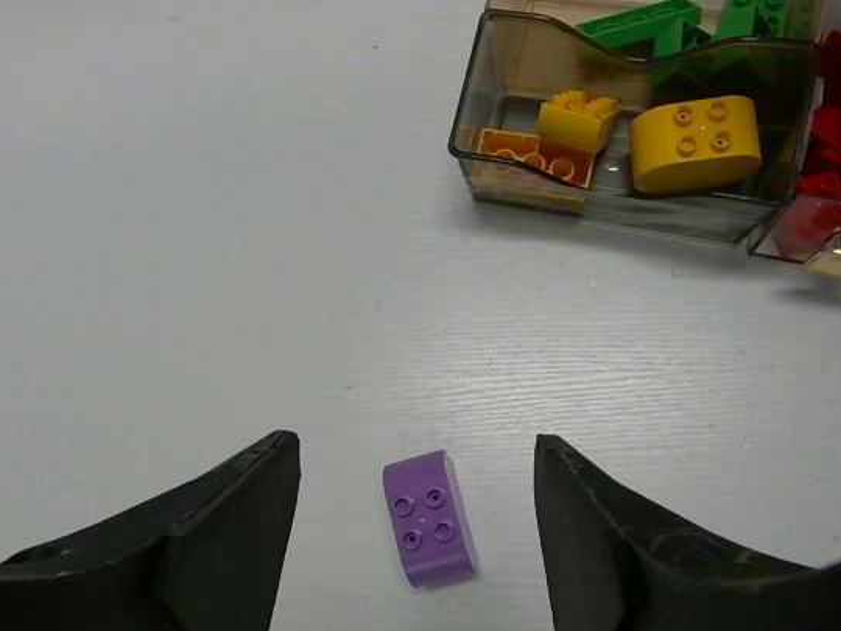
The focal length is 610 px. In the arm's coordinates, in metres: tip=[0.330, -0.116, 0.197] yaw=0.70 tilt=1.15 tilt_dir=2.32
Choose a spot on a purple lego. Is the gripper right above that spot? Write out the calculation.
Purple lego: pixel (421, 486)
Going straight down, the gripper lands at: (469, 500)
Offset right in the picture ≈ -0.020 m
Offset up in the picture ≈ 0.004 m
Picture right, in the arm's axes = (cos(yaw), sin(yaw)) = (cos(0.70), sin(0.70)) = (0.765, 0.644)
Picture up, in the arm's axes = (-sin(yaw), cos(yaw)) = (-0.644, 0.765)
Move = offset right · picture right + offset up · picture up = -0.020 · (0.765, 0.644) + 0.004 · (-0.644, 0.765) = (-0.018, -0.010) m
Goal = tip + move = (0.330, -0.116) + (-0.018, -0.010) = (0.312, -0.126) m
Length of the move = √((-0.018)² + (-0.010)²) = 0.021 m
Lined up (within 0.02 m)? 0.021 ≥ 0.02, so no
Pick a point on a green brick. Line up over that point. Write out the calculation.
Green brick: pixel (622, 30)
Going straight down, the gripper lands at: (469, 500)
Offset right in the picture ≈ 0.092 m
Offset up in the picture ≈ 0.256 m
Picture right, in the arm's axes = (cos(yaw), sin(yaw)) = (cos(0.70), sin(0.70)) = (0.765, 0.644)
Picture up, in the arm's axes = (-sin(yaw), cos(yaw)) = (-0.644, 0.765)
Move = offset right · picture right + offset up · picture up = 0.092 · (0.765, 0.644) + 0.256 · (-0.644, 0.765) = (-0.094, 0.255) m
Goal = tip + move = (0.330, -0.116) + (-0.094, 0.255) = (0.236, 0.139) m
Length of the move = √((-0.094)² + 0.255²) = 0.272 m
Already lined up (within 0.02 m)? 0.272 ≥ 0.02, so no
